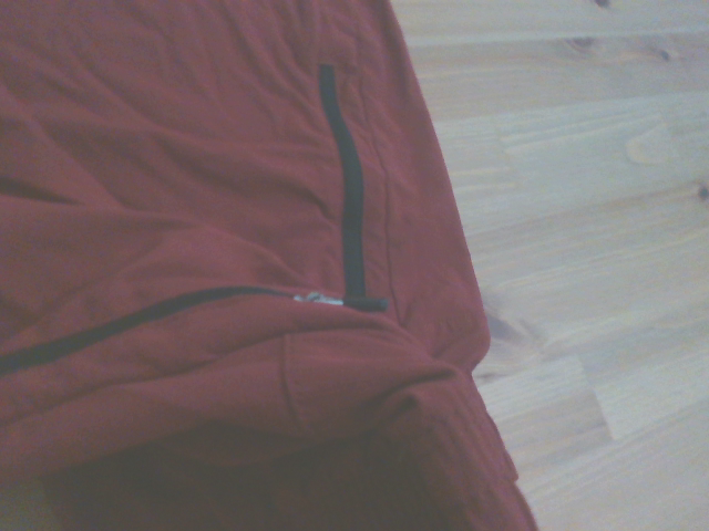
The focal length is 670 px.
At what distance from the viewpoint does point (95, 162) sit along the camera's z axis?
0.892 ft

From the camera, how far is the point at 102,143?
0.898 feet

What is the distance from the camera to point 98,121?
0.276m

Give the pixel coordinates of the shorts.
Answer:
(199, 166)

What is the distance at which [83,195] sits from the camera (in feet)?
0.858

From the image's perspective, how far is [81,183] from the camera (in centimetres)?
26.4

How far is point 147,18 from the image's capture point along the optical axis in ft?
1.010
